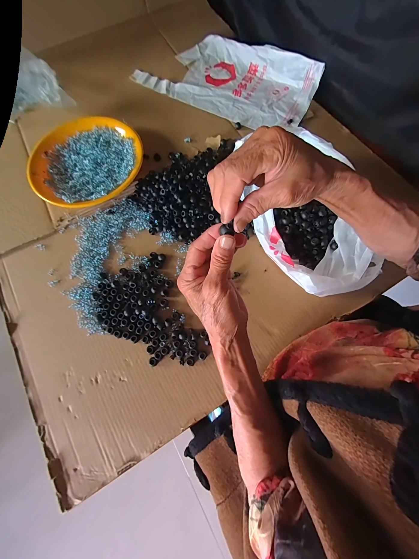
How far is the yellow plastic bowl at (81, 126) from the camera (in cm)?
50.9
